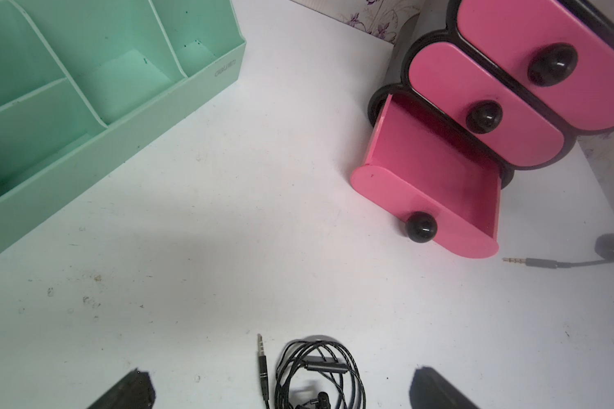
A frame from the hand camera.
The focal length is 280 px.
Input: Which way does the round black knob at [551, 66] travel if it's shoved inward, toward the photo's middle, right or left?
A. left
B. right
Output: A. left
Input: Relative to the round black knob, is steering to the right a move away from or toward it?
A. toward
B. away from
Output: A. toward
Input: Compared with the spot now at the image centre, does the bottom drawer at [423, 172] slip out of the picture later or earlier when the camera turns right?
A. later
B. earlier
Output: A. later
